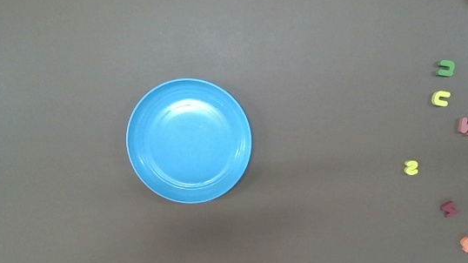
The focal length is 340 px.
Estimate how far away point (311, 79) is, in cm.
53.6
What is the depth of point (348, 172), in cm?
56.9
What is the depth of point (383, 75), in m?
0.537
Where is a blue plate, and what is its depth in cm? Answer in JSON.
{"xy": [188, 142], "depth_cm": 54.7}
